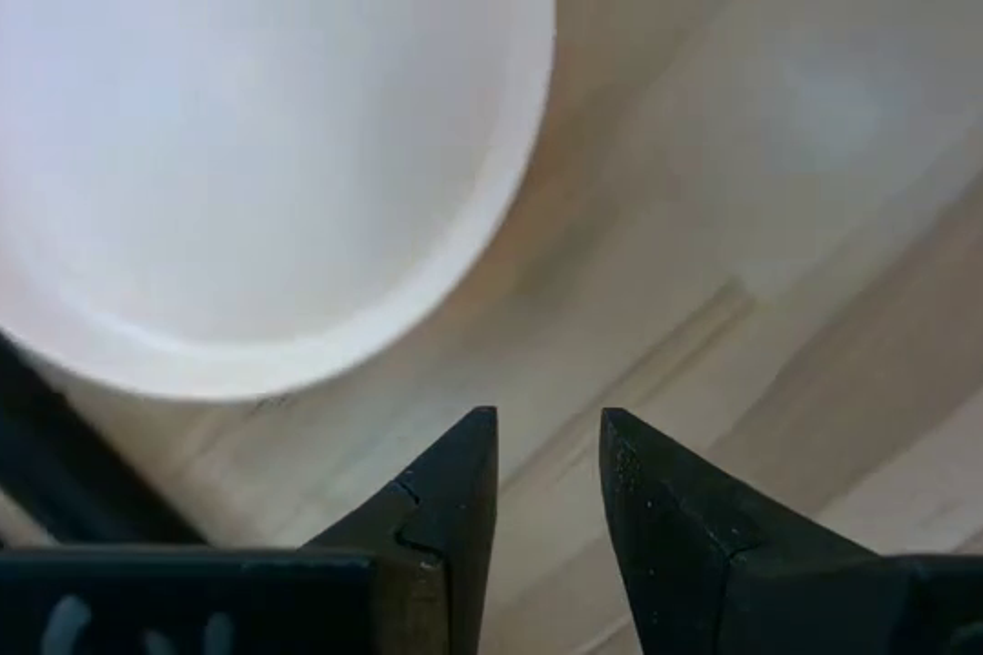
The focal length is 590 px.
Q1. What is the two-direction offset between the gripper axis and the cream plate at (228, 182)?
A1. left: 0.088 meters; up: 0.039 meters

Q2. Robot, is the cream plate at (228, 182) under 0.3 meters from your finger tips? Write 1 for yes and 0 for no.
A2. 1

